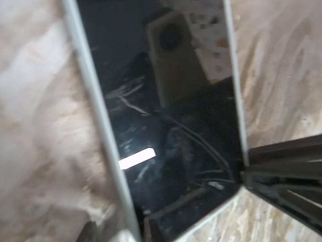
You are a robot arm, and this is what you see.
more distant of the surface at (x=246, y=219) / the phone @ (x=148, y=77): the surface at (x=246, y=219)
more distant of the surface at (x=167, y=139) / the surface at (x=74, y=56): the surface at (x=167, y=139)
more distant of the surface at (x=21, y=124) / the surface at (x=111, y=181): the surface at (x=111, y=181)
